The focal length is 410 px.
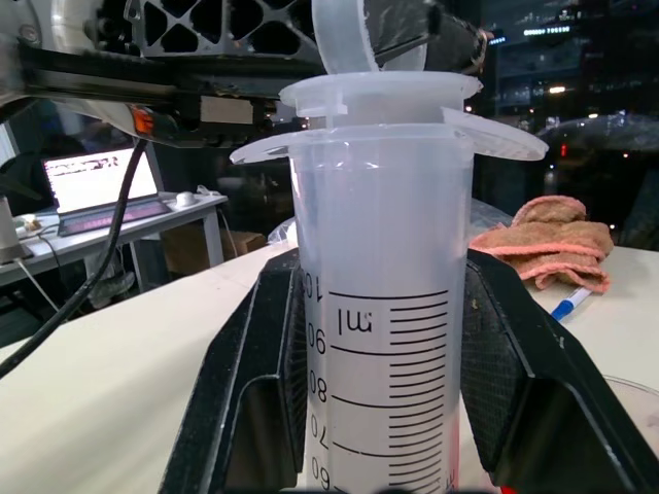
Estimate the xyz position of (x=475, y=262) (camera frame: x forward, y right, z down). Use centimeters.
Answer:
(7.8, 2.9, 0.3)

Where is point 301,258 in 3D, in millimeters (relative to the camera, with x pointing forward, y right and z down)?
(78, -4, 2)

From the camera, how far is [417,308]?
70 millimetres

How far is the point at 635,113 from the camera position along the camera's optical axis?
33.97 inches

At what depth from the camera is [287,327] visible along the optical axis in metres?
0.07

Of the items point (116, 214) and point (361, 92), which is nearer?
point (361, 92)

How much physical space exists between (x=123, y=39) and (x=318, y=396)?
0.342 ft

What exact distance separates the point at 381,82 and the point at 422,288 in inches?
1.37

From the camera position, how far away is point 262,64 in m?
0.09

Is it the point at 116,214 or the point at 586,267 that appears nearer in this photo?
the point at 116,214

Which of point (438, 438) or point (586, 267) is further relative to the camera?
point (586, 267)

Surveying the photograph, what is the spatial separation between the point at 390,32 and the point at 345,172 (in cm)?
2.9

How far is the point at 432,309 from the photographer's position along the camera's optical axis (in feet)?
0.23

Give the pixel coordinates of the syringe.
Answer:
(376, 298)

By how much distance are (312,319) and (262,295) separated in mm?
10

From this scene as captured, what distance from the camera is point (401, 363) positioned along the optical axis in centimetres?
7.1

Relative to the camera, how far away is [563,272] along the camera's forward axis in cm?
48.5

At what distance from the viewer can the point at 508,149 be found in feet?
0.26
